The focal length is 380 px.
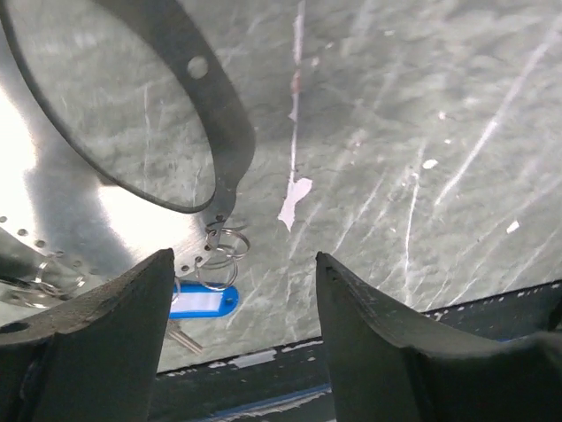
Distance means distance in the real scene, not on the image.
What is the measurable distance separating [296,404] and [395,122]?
0.790 feet

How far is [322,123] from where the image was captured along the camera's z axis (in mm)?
189

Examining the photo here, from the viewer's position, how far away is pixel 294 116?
0.182 m

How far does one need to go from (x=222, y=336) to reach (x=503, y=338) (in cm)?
27.8

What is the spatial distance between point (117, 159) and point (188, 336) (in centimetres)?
12.8

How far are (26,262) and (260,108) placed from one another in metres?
0.136

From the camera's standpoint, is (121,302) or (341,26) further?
(341,26)

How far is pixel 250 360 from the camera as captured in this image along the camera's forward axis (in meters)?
0.273

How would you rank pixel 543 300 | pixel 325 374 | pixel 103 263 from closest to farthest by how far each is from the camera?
pixel 103 263 < pixel 325 374 < pixel 543 300

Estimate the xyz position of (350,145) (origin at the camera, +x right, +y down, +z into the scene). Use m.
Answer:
(0.036, -0.034, 0.201)

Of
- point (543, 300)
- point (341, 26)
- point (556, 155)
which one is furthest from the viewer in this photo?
point (543, 300)

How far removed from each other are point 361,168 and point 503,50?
9.1 cm

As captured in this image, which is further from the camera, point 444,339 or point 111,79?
point 111,79

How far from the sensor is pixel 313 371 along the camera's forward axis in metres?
0.304

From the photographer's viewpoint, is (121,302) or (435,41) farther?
(435,41)

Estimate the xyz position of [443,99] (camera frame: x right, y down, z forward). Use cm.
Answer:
(8.5, -5.8, 20.4)

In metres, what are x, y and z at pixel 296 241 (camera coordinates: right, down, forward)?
(0.009, 0.018, 0.226)

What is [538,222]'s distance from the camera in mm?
289

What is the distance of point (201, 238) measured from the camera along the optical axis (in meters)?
0.202

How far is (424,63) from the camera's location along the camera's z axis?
0.189m

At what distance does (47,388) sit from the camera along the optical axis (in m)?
0.057

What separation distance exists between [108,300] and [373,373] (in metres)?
0.064

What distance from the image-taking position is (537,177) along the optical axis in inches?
10.28
